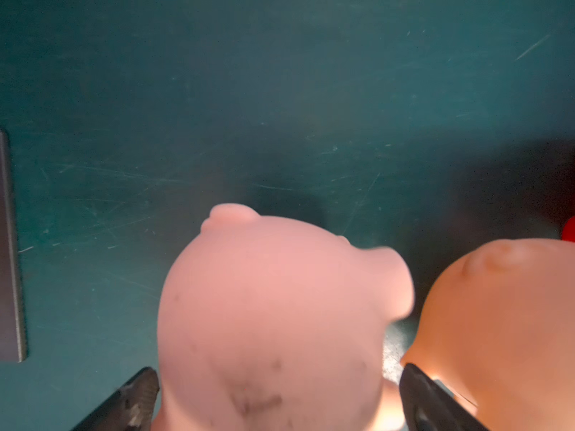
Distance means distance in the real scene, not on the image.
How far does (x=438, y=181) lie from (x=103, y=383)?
0.28 m

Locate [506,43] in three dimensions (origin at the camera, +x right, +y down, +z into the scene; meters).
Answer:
(0.138, -0.102, 0.163)

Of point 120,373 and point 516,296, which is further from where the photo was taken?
point 120,373

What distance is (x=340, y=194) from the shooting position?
0.17m

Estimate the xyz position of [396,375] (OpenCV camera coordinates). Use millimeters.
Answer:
(81, 113, 182)

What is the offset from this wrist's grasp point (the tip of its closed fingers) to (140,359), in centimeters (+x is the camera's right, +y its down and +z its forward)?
(-10.3, 4.5, 7.3)

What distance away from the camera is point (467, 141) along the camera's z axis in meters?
0.17

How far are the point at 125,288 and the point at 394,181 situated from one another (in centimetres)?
19.8

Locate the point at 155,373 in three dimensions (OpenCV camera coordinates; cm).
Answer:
(-5.0, 5.6, 8.7)

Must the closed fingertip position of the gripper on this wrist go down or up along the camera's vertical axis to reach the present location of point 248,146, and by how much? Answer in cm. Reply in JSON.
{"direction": "up", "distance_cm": 9.6}

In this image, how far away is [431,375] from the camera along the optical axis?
12.7 cm

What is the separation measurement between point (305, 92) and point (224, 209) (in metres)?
0.10

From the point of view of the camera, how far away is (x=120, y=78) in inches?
6.01

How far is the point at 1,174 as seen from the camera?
0.478 ft

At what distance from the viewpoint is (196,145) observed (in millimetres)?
159

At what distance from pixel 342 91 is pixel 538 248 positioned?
0.419ft

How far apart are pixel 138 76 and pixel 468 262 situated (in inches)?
8.59

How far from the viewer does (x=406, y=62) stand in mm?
161

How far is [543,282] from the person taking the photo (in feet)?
0.34

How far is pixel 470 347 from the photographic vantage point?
111 millimetres

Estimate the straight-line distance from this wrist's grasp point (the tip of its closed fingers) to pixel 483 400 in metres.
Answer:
0.09

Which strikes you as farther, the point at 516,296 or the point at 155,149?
the point at 155,149

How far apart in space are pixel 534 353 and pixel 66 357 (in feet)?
0.88

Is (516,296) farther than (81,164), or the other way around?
(81,164)

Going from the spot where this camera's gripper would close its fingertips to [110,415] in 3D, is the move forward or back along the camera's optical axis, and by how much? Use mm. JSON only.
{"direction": "back", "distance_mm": 29}
